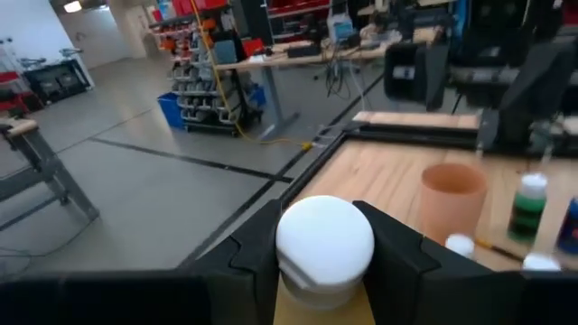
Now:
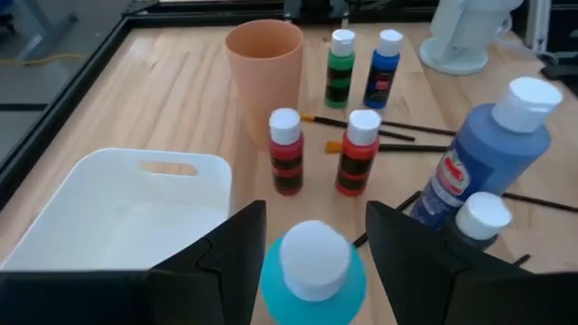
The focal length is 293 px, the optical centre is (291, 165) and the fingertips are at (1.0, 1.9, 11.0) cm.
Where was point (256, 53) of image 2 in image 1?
[443, 188]
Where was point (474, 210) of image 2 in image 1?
out of view
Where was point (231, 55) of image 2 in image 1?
[422, 186]
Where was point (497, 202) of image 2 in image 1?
out of view
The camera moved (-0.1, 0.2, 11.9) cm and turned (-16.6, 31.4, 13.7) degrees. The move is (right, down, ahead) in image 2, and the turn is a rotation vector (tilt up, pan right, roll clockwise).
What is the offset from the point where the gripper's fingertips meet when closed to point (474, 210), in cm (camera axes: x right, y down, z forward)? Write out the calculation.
Match in image 1: out of view, so can't triangulate
Estimated depth ≈ 19.5 cm
Right of the camera ≈ 12.3 cm
Down from the camera ≈ 3.1 cm
Offset = (right, down, depth) - fingertips = (12.3, 3.1, 19.5) - (1.0, 1.9, 11.0) = (11.3, 1.2, 8.5) cm
If I closed now, would that point be between the fingertips? no
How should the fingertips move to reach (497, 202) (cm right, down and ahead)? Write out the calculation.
Match in image 1: out of view, so can't triangulate
Estimated depth ≈ 19.6 cm
Right of the camera = (x - centre x) * depth / focal length = (497 - 291) * 19.6 / 293 = 13.8 cm
Down from the camera = (y - centre y) * depth / focal length = (202 - 165) * 19.6 / 293 = 2.5 cm
Offset = (right, down, depth) - fingertips = (13.8, 2.5, 19.6) - (1.0, 1.9, 11.0) = (12.8, 0.6, 8.6) cm
If I closed now, would that point be between the fingertips? no
